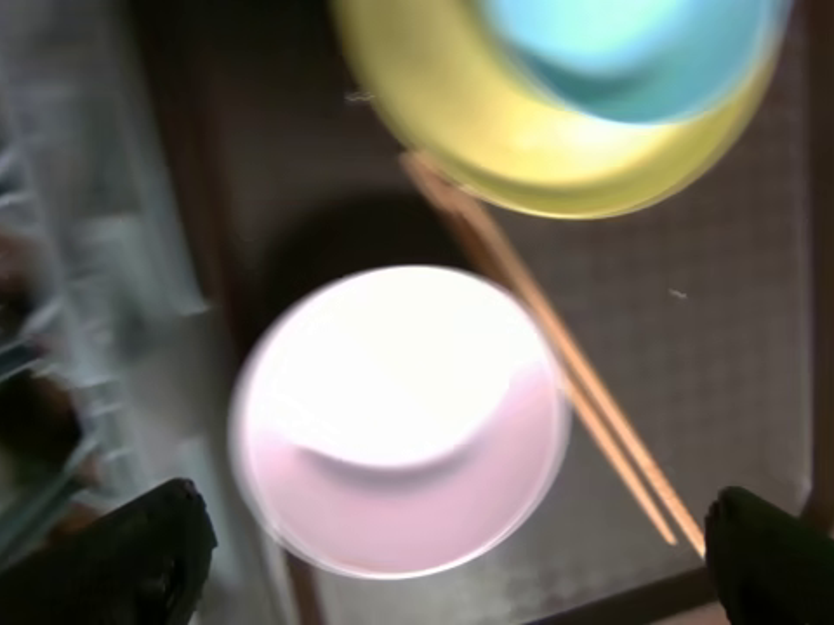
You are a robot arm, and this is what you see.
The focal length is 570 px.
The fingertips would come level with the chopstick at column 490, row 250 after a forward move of 166mm.
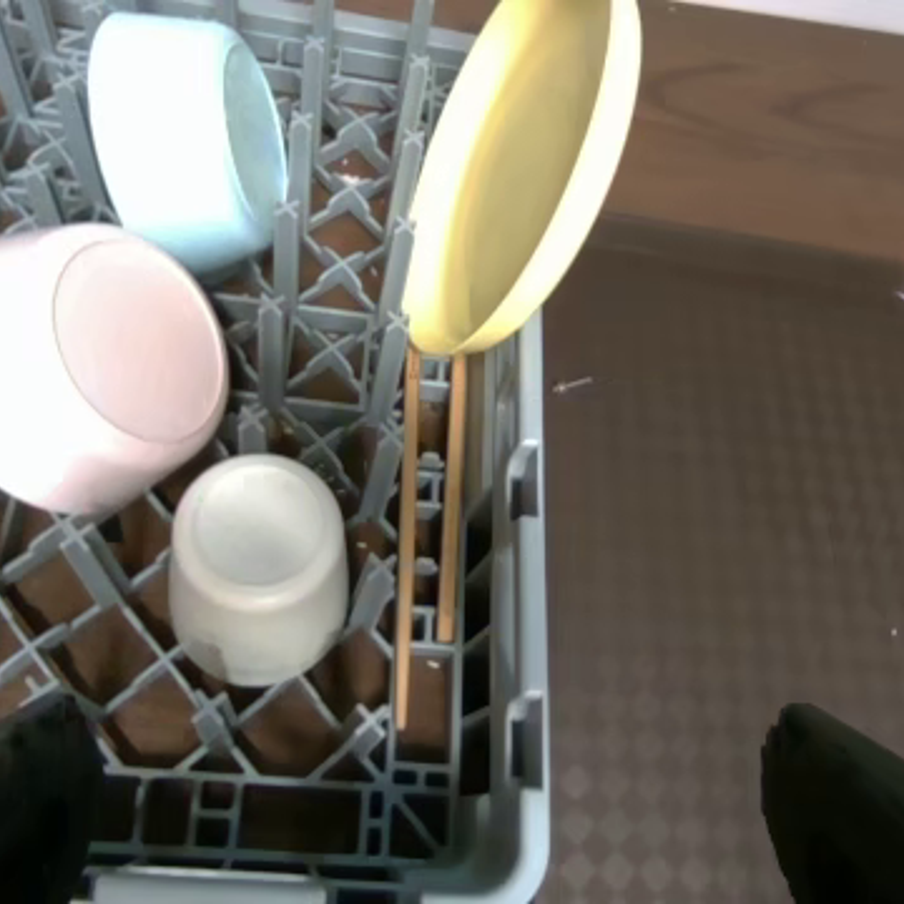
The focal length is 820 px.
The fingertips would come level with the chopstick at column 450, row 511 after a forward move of 263mm.
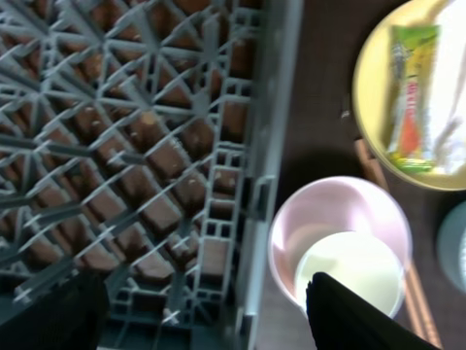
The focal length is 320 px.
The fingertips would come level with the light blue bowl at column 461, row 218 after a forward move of 171mm.
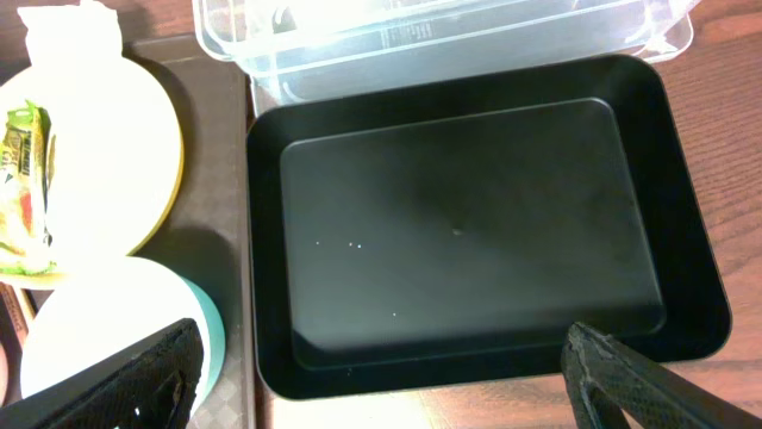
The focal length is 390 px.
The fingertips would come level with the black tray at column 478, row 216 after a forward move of 176mm.
